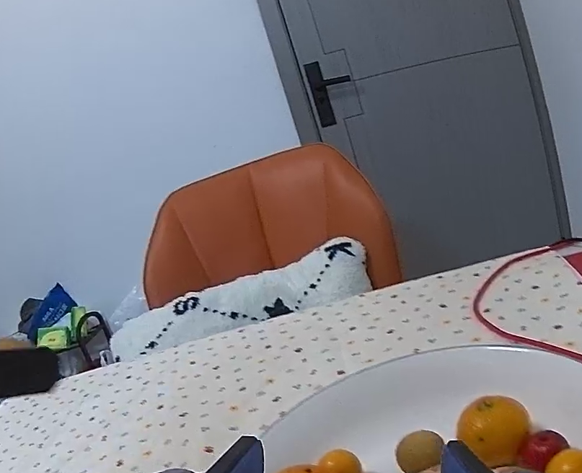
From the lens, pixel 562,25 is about 138.5cm away.
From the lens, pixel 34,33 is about 193.5cm away.
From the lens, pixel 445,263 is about 194.7cm away.
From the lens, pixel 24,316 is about 213.7cm away.
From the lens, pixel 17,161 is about 206.6cm away.
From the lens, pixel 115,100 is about 196.5cm away.
